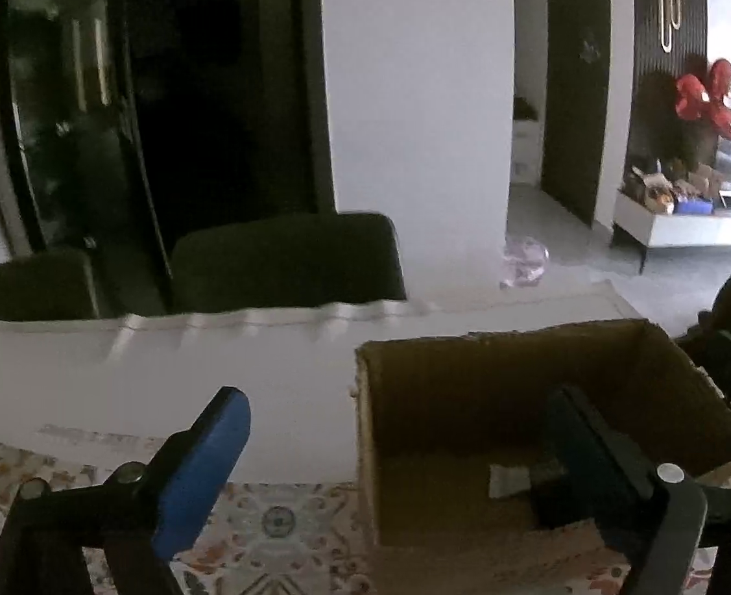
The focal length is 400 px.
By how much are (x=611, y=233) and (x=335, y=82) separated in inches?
81.62

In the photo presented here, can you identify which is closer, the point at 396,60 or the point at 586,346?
the point at 586,346

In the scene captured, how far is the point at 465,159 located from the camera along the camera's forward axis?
1.23m

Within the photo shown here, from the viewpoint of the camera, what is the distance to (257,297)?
606 millimetres

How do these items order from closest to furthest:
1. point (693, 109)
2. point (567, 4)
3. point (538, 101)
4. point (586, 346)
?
point (586, 346), point (693, 109), point (567, 4), point (538, 101)

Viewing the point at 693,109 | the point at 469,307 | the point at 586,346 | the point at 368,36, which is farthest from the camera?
the point at 693,109

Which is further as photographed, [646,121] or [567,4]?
[567,4]

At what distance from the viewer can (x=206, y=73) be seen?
1184mm

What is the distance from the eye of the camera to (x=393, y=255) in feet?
2.00

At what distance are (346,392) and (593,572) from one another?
316mm

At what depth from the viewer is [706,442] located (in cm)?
18.3

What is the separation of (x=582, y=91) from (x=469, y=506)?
3.02 metres

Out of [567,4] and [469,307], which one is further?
[567,4]

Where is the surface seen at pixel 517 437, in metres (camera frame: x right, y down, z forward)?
(0.133, 0.127, 0.323)

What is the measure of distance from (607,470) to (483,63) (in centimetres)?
129.0

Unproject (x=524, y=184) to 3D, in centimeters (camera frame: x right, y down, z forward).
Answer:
(142.4, -101.9, 329.2)

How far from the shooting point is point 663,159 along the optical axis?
1.92 meters

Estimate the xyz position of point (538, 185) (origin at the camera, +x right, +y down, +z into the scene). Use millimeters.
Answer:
(1556, -1013, 3278)

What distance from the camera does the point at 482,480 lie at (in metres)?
0.31

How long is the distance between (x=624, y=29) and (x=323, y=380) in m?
2.58

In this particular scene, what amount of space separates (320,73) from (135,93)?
733 mm

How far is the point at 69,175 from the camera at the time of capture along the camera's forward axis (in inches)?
50.08

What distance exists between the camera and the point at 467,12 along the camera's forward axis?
0.97 metres
